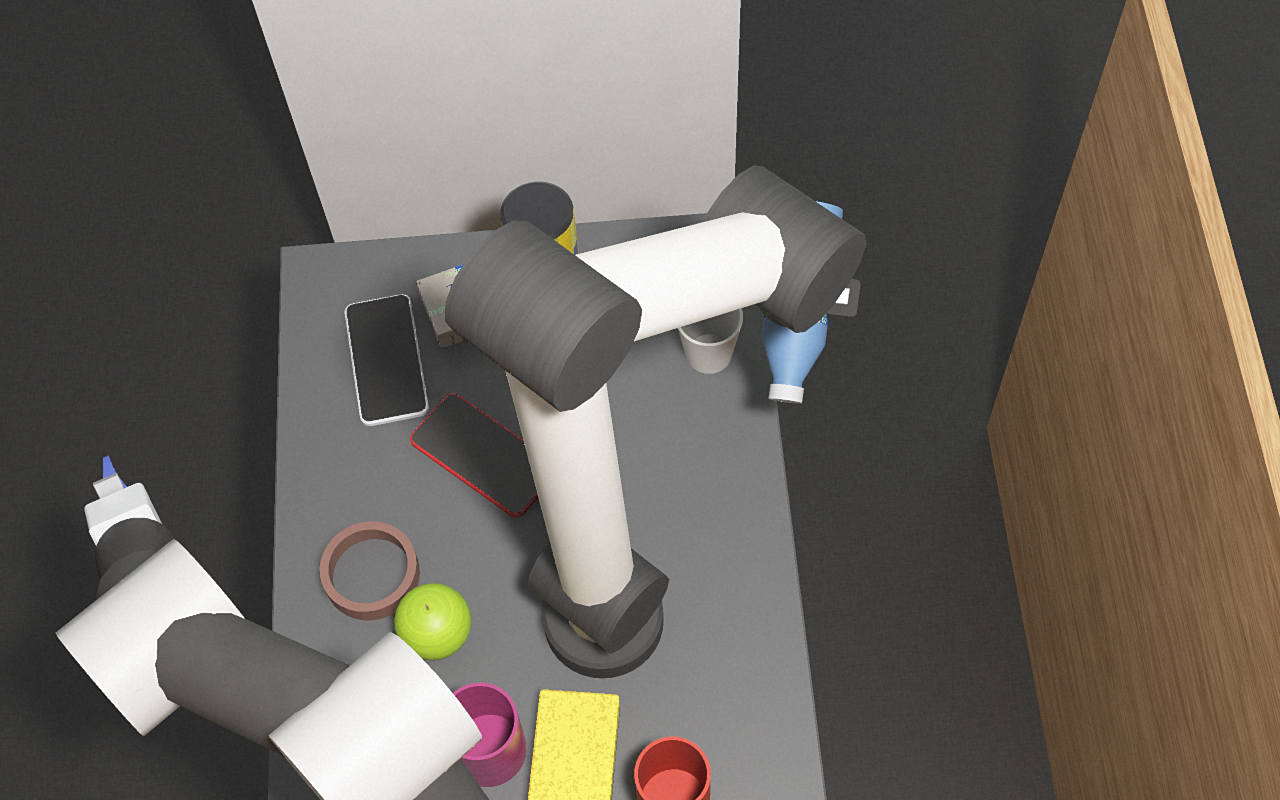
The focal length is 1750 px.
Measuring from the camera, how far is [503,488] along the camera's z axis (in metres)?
1.723

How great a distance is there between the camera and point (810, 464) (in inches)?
94.62

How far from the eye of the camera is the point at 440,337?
1.787 metres

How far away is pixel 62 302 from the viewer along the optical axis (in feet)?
8.398

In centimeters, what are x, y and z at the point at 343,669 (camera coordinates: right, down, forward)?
(-20.9, 19.0, 123.4)

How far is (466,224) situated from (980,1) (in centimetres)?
98.7

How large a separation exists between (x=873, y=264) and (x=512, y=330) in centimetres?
152.6

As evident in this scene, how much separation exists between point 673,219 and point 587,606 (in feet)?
1.679

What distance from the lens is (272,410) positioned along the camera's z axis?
246.7 centimetres

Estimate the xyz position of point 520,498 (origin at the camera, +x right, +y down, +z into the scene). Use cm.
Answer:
(-11.7, 9.7, 171.8)

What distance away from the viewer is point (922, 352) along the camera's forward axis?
2479 mm

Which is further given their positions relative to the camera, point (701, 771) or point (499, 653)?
point (499, 653)

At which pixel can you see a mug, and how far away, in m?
(495,732), 1.614 m

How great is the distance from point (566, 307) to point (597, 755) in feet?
2.044

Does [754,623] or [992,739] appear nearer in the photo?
[754,623]

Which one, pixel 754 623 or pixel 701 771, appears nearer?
pixel 701 771

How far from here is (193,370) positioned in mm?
2500

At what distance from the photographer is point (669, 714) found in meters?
1.621
